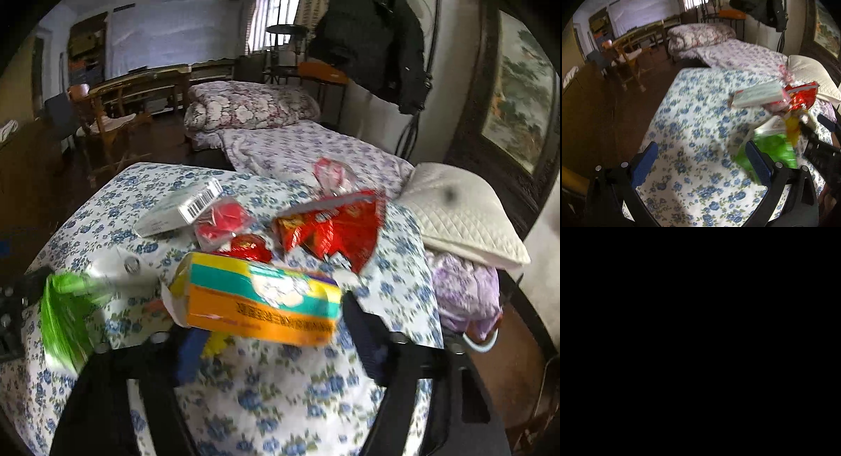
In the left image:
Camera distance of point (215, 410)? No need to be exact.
4 in
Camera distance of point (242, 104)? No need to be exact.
41 in
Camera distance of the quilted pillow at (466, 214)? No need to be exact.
13 in
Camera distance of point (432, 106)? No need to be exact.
34 in
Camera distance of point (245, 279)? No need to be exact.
3 in
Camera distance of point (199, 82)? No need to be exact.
101 in
